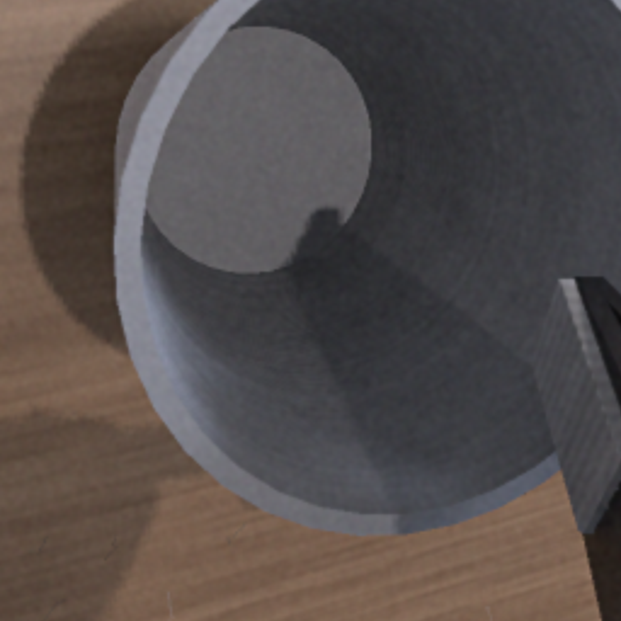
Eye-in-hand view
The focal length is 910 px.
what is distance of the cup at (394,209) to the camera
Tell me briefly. Roughly 18.2 centimetres.
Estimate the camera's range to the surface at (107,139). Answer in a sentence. It's 17.4 centimetres away.
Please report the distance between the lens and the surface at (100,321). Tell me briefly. 18.5 centimetres, roughly.
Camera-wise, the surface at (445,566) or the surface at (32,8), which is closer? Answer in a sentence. The surface at (32,8) is nearer.
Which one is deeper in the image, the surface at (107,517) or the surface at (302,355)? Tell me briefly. The surface at (107,517).
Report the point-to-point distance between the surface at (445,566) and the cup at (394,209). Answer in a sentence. I get 9.9 centimetres.
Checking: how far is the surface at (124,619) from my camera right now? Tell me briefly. 20.8 centimetres, roughly.
